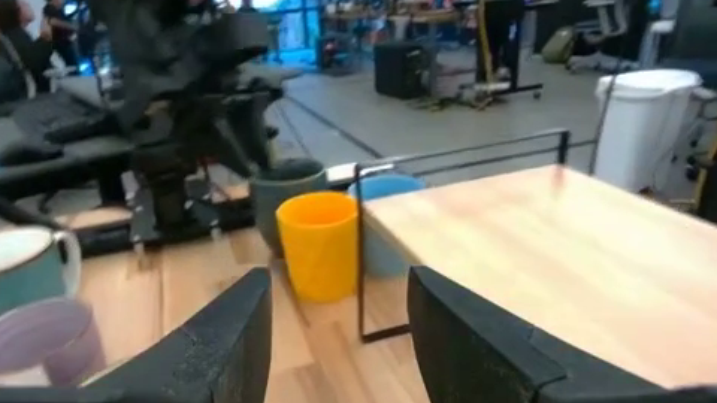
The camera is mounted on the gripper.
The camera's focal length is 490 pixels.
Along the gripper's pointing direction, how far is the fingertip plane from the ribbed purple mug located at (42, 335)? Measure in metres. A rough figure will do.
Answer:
0.23
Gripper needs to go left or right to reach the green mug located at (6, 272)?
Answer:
left
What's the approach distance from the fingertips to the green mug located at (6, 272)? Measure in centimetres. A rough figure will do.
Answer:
27
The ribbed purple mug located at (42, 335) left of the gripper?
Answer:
Yes.
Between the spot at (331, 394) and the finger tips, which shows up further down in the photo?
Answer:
The spot at (331, 394).
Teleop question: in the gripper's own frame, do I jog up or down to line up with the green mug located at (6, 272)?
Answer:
down
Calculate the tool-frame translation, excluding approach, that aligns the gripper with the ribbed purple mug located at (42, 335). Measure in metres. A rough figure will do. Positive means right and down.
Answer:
-0.22, 0.18
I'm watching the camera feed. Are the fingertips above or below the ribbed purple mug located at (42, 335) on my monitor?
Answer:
Above.
